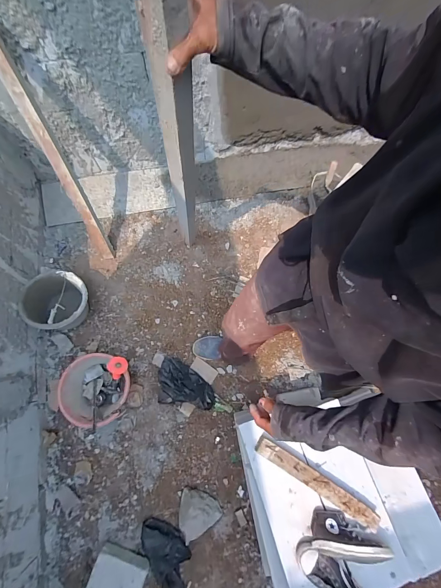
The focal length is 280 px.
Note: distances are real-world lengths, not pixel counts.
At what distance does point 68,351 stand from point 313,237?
1.34m

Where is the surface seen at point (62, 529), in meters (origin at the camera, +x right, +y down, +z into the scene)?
(-0.670, 1.000, 1.193)

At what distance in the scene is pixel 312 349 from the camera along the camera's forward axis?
0.68 metres

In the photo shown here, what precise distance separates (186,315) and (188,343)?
0.14 m

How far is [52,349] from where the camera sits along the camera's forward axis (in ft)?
4.53

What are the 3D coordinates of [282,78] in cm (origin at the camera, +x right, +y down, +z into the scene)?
(10.1, -34.9, 45.5)

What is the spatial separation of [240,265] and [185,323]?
1.374 ft

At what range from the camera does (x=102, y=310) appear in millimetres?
1439

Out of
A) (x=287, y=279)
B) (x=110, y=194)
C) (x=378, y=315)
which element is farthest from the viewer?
(x=110, y=194)

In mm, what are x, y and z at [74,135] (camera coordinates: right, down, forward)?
(-692, -752, 1332)

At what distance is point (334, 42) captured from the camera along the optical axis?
1.283 ft

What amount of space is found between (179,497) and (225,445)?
0.28m

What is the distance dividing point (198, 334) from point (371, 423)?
1.00 metres

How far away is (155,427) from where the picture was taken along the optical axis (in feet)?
4.22

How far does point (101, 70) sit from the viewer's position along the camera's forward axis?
108.3 cm

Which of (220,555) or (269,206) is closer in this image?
(220,555)

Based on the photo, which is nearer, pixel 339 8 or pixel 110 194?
pixel 339 8

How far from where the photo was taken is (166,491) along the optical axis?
1221mm

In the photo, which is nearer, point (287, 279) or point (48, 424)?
point (287, 279)

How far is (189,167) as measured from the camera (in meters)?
1.56

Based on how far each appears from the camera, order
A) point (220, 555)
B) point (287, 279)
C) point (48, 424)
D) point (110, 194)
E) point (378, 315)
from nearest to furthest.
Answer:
point (378, 315), point (287, 279), point (220, 555), point (48, 424), point (110, 194)

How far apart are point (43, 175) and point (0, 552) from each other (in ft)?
5.39

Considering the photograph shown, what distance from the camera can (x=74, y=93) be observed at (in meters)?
1.15
